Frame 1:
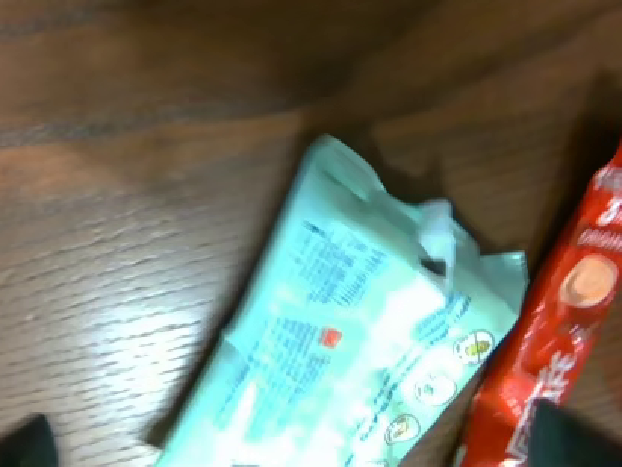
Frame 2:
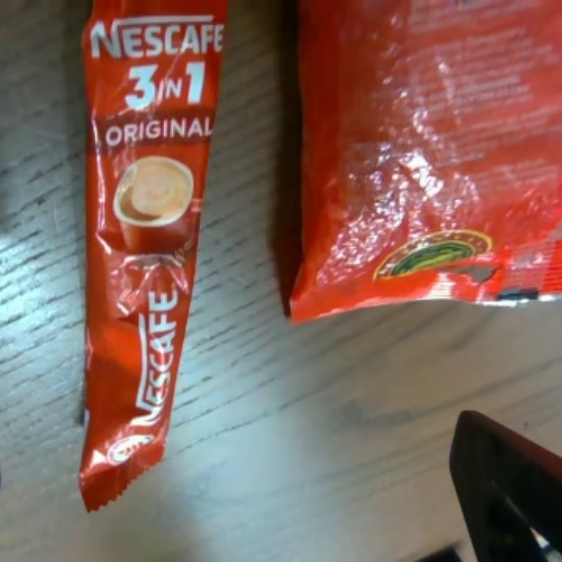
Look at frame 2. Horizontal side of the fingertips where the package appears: right
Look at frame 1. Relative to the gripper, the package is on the right.
